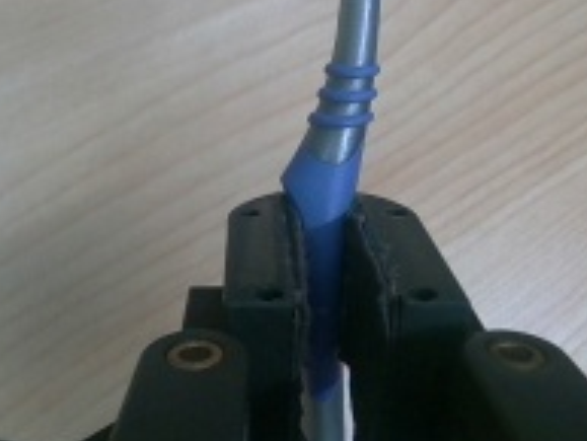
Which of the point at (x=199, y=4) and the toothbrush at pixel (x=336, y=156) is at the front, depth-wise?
The toothbrush at pixel (x=336, y=156).
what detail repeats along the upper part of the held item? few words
three raised blue ridges
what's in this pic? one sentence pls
A black gripper holds a slim blue and silver-grey handle, possibly a toothbrush, between its jaws above a light wood-grain surface.
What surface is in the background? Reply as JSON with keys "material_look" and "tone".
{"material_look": "wood grain", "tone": "light"}
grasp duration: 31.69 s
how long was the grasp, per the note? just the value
31.69 s
